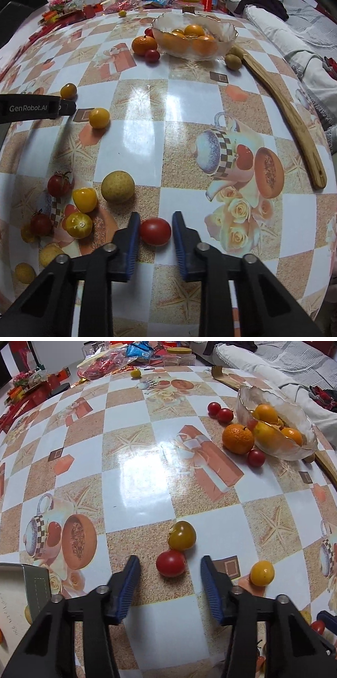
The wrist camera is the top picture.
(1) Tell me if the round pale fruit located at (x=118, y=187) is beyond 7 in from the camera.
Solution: no
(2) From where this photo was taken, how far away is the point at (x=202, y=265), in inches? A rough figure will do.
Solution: 3 in
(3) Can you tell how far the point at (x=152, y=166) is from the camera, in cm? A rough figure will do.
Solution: 14 cm
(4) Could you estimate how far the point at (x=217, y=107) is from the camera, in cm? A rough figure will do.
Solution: 16 cm
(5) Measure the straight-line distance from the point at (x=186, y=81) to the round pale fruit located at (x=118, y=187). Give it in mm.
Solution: 148 mm
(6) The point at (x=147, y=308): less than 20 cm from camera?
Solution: yes
